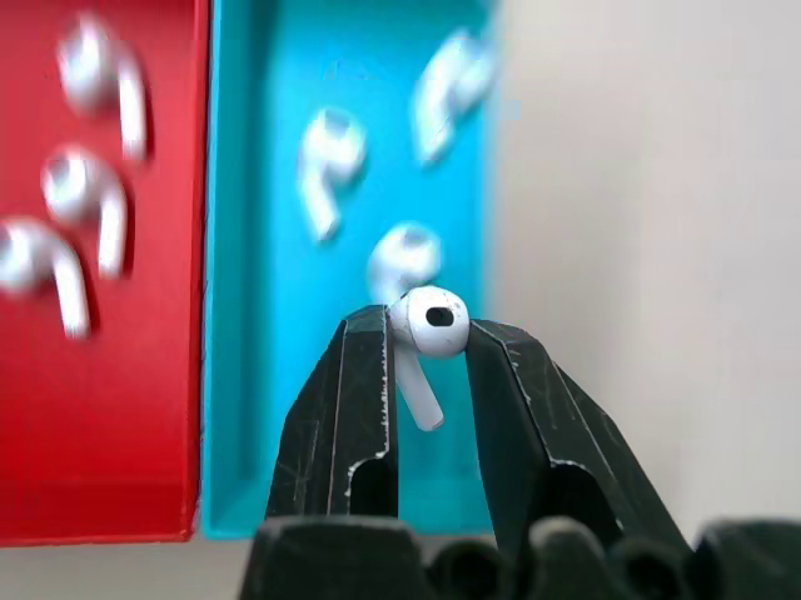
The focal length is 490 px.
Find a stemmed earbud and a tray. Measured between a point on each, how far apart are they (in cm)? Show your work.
Stemmed earbud: pixel (98, 69), depth ≈ 13.7 cm
Tray: pixel (102, 411), depth ≈ 14.0 cm
Gap across the image ≈ 9.7 cm
Depth gap = 14.0 − 13.7 = 0.3 cm
Distance = √(gap across the image² + depth gap²) = √(9.7² + 0.3²) = 9.7 cm
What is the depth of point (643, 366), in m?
0.158
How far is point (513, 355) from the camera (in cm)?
7.7
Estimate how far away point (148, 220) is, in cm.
14.3
